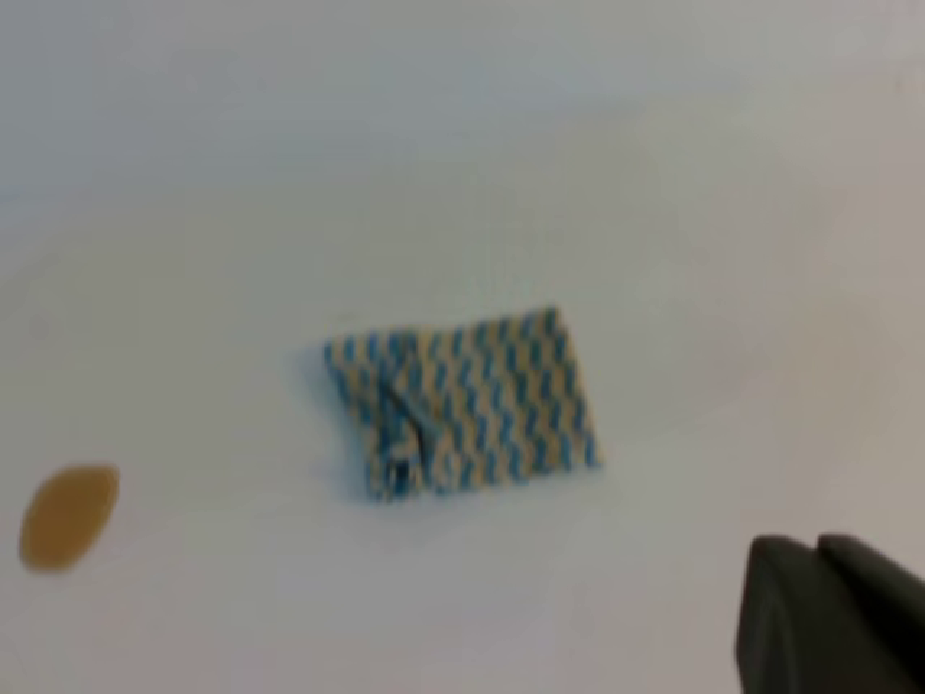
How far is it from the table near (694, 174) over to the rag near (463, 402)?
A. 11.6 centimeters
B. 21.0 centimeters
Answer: B. 21.0 centimeters
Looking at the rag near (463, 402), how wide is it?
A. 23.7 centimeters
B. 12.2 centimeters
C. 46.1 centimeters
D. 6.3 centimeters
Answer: B. 12.2 centimeters
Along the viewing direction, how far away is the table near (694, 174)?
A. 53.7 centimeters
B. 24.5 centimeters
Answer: A. 53.7 centimeters
